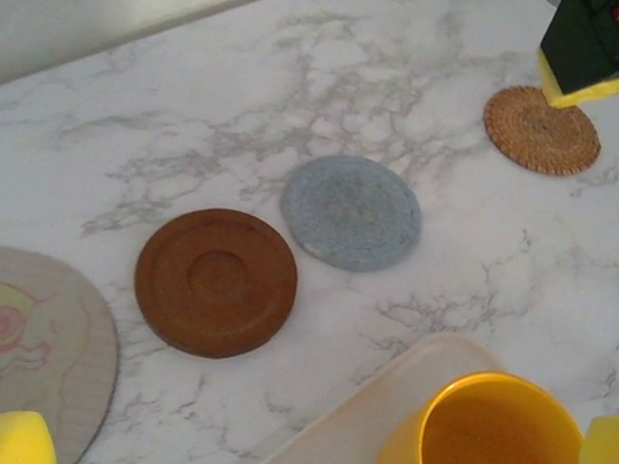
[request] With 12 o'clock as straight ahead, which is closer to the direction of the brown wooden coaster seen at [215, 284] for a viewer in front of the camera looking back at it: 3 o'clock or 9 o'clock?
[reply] 3 o'clock
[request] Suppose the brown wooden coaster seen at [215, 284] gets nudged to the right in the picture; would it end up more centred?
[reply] yes
